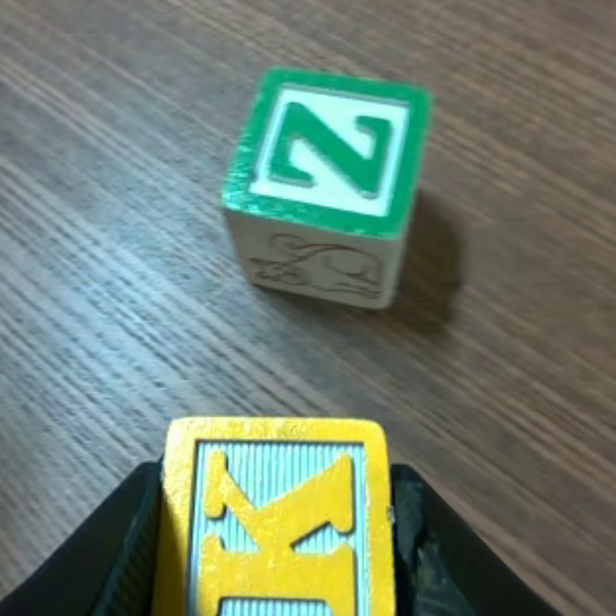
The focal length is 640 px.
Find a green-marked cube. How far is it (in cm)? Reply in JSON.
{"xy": [319, 185], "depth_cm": 10.7}
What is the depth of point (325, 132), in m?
0.111
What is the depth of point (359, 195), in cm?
10.5
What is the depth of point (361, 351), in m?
0.126
